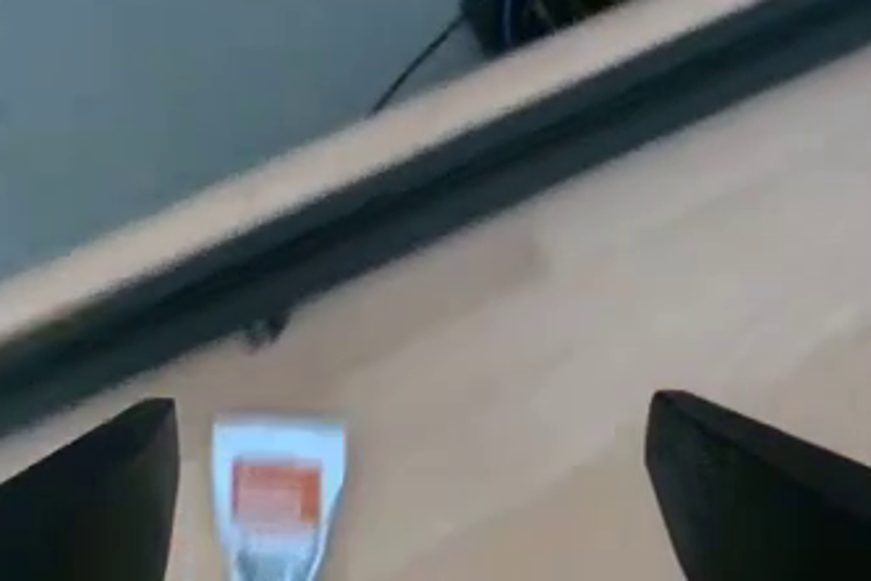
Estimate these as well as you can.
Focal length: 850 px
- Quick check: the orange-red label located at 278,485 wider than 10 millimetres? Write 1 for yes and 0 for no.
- 1
